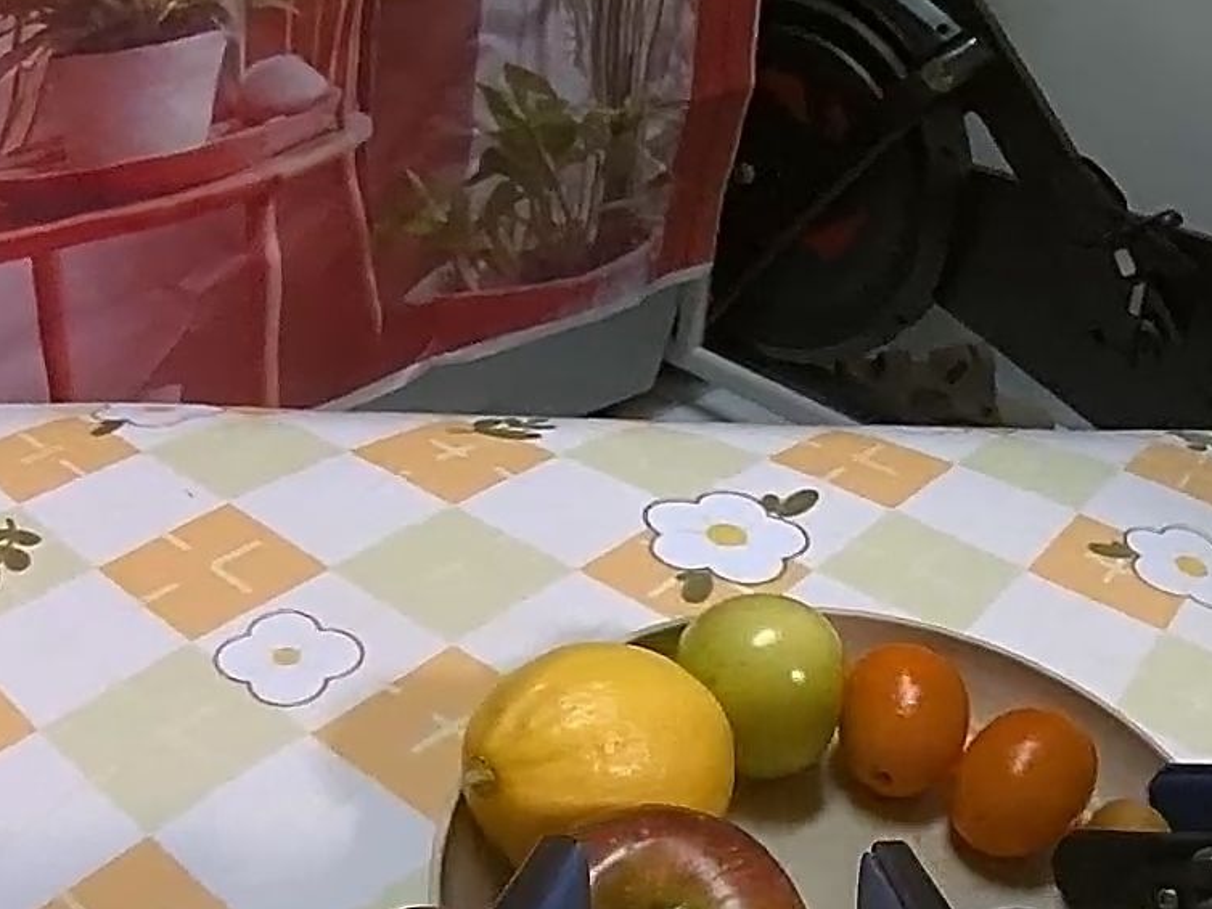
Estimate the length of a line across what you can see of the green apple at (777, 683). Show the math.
True size ≈ 4.7 cm
Opposite edges: (730, 597), (819, 759)
Size in pixels = sqrt((819 - 730)^2 + (759 - 597)^2) = 185 px
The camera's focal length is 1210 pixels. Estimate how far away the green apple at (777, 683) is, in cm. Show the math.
Distance = focal length * true size / size in pixels = 1210 * 4.7 / 185 = 30.7 cm
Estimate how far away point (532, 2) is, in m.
0.973
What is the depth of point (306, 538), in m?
0.385
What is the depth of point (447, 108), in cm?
95.8
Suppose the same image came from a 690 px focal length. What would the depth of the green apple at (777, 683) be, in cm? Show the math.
Distance = focal length * true size / size in pixels = 690 * 4.7 / 185 = 17.5 cm
